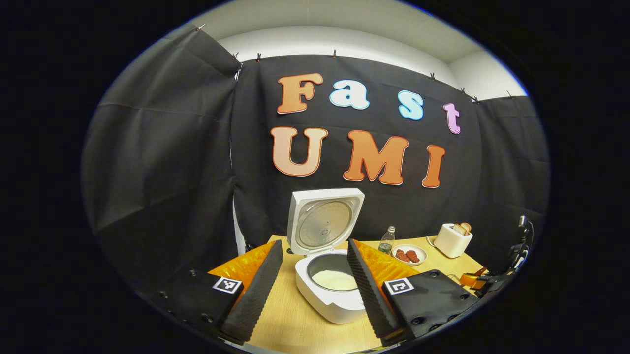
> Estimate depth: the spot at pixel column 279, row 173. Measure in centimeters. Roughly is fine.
I'd estimate 92 cm.
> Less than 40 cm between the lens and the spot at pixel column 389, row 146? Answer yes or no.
No
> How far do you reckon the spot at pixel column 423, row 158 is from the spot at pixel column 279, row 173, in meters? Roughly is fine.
I'd say 0.89 m.
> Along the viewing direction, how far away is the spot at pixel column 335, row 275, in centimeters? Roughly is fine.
45 cm, roughly.
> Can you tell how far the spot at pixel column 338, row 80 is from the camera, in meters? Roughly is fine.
Its depth is about 0.76 m.
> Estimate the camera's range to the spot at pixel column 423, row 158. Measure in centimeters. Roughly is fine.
78 cm or so.
